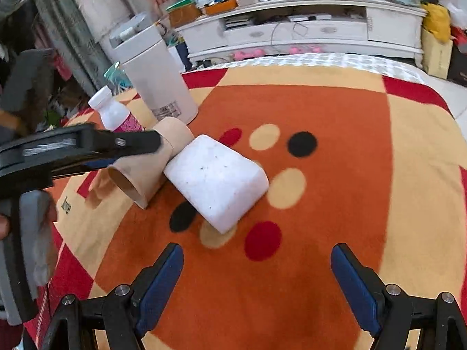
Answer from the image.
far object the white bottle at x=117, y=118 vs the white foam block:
The white bottle.
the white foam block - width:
5.6 cm.
